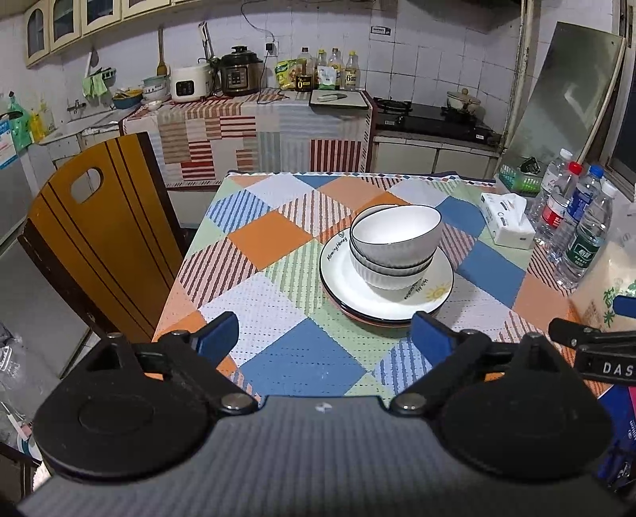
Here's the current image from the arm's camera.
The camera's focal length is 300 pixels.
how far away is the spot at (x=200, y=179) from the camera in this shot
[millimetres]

Roughly 1510 millimetres.

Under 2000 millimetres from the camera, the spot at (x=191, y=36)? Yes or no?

Yes

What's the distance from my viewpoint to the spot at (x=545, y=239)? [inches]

It's about 20.8 inches away.

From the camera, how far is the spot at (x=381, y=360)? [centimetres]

It's roughly 36.5 centimetres from the lens.

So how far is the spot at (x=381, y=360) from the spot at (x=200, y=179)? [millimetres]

Around 1458 millimetres, point to point.

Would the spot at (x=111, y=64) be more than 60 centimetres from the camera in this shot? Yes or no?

Yes

